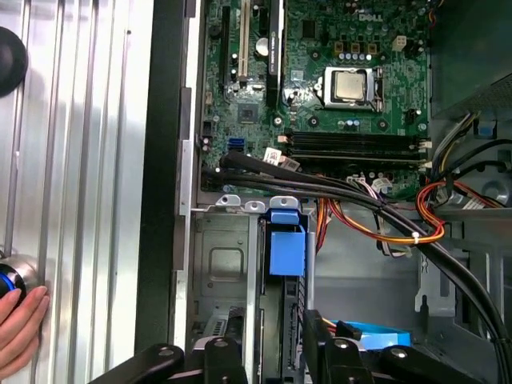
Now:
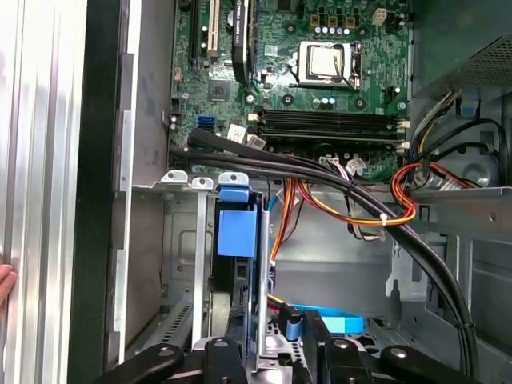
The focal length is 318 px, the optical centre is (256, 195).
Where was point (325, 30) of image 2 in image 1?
[348, 56]
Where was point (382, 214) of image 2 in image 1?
[414, 232]
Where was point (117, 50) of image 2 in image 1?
[178, 85]
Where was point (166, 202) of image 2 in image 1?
[197, 220]
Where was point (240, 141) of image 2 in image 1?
[276, 163]
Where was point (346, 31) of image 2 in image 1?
[368, 57]
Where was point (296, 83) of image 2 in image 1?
[321, 106]
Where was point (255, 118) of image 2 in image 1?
[284, 139]
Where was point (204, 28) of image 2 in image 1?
[234, 55]
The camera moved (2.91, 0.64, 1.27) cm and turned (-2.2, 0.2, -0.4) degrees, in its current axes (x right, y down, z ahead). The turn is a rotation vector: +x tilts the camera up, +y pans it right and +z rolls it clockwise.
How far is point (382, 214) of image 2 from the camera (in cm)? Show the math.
Match in image 1: (414, 232)
Lens distortion: small
Corrected for the turn = (414, 232) rotated by (2.2, -0.2, 0.4) degrees = (412, 221)
Parallax in x = 412 − 382 = 30 px
Pixels from centre = 412 − 256 = 156 px
Depth = (focal length × move right − pixels from centre × move ahead) / parallax = (318 × 2.91 − 156 × 1.27) / 30 = (925.38 − 198.12) / 30 = 727.26 / 30 = 24.2 cm
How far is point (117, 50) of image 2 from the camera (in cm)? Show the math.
Match in image 1: (178, 85)
Lens distortion: small
Corrected for the turn = (178, 85) rotated by (2.2, -0.2, 0.4) degrees = (177, 70)
Parallax in x = 177 − 117 = 60 px
Pixels from centre = 177 − 256 = -79 px
Depth = (focal length × move right − pixels from centre × move ahead) / parallax = (318 × 2.91 − (-79) × 1.27) / 60 = (925.38 − (-100.33)) / 60 = 1025.71 / 60 = 17.1 cm
